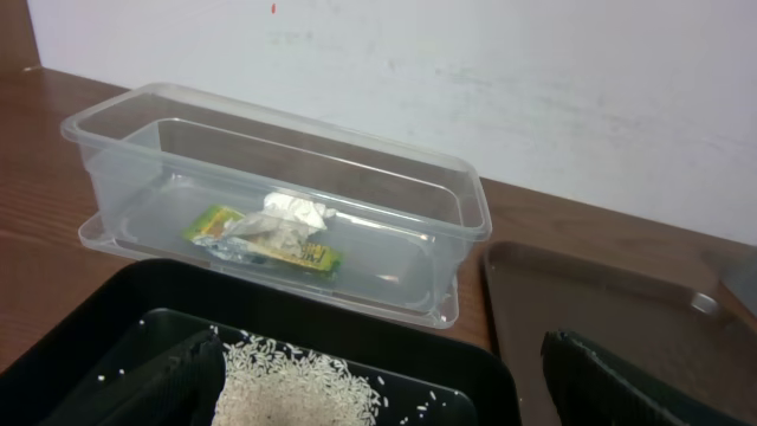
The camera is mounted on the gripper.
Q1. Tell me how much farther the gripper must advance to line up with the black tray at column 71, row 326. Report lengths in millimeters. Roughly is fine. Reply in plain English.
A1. Along where the gripper points, the separation between its tips and the black tray at column 71, row 326 is 93 mm.

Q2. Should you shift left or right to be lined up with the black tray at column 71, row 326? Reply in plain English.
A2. To reach the black tray at column 71, row 326, the hand has to go left.

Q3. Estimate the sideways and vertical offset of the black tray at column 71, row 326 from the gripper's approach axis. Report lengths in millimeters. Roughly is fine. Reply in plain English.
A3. The in-plane displacement from the gripper axis to the black tray at column 71, row 326 amounts to 174 mm left and 79 mm down.

